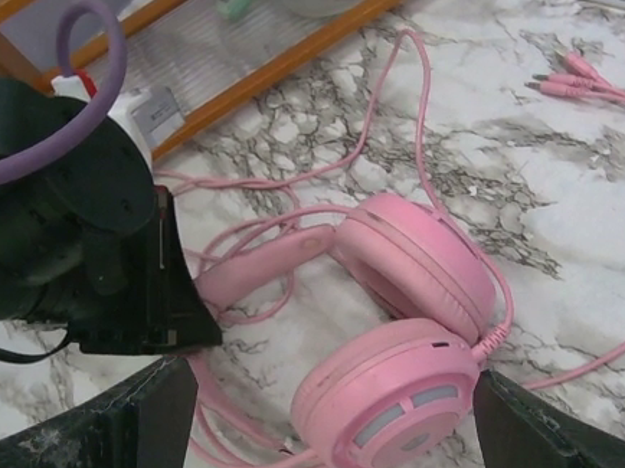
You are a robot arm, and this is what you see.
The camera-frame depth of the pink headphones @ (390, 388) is 271 millimeters.
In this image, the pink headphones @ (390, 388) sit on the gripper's right.
